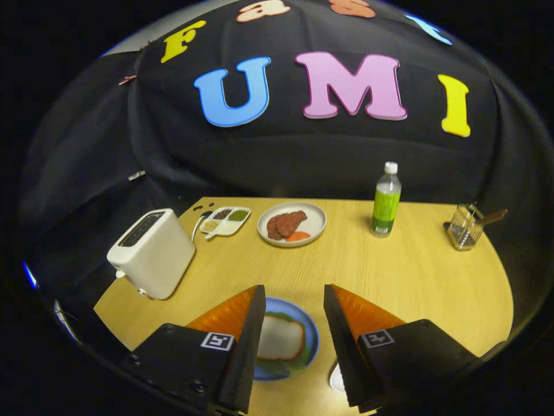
At what distance from the camera does the small white divided tray at (225, 222) appear, in centimetres? No need to be exact.
61
camera to the counter at (416, 277) distance pls
Use centimetres. No need to be exact.
28
Quick one: depth of the white box-shaped toaster at (152, 254), in centimetres? No need to be exact.
33
Estimate the true distance between the round blue plate at (309, 323) and the white box-shaped toaster at (152, 254). Use centimetres. No need to be exact.
35
Guess how far the pale round plate at (315, 223) is from the lens. Use centimetres. No need to be exact.
54
Depth reading at point (228, 255), in centimetres? No need to be exact.
48
